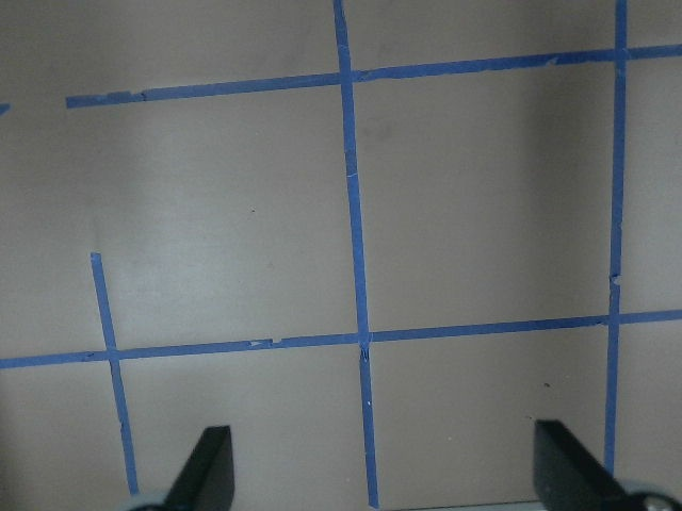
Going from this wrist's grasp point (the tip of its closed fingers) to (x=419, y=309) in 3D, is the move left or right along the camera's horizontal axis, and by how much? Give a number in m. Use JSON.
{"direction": "right", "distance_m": 0.061}

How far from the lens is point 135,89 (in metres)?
0.438

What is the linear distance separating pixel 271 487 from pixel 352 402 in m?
0.127

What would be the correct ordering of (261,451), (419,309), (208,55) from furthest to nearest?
(261,451), (419,309), (208,55)

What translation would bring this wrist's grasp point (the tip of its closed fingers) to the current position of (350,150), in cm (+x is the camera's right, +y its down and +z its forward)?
(-0.6, -15.2, 28.6)

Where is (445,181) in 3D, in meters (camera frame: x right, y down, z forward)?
(0.093, -0.067, 0.450)

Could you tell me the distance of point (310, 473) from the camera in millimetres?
510

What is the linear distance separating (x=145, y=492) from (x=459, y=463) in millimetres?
328

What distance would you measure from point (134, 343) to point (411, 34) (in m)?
0.386

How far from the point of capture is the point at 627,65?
0.428 metres

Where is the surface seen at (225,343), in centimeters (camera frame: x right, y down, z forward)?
(-11.5, 8.6, 48.3)

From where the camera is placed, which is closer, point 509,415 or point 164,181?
point 164,181

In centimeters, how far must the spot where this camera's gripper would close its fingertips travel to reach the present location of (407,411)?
35.2

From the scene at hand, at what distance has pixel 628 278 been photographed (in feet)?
1.524

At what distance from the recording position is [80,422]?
0.502 metres

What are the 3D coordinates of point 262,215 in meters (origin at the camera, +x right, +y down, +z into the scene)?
(-0.075, -0.037, 0.458)

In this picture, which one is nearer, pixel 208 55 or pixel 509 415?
pixel 208 55

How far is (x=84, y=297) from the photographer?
47.6 centimetres

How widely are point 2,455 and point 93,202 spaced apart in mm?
289

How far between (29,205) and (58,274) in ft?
0.223

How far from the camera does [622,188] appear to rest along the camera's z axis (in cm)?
44.9

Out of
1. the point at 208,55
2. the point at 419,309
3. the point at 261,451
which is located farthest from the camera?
the point at 261,451

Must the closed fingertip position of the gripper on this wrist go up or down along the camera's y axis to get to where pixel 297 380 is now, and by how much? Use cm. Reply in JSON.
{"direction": "down", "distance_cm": 6.6}

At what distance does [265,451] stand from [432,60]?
0.409 m

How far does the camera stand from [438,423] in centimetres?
49.6

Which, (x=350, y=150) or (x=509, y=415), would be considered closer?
(x=350, y=150)

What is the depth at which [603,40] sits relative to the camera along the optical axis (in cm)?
42.4
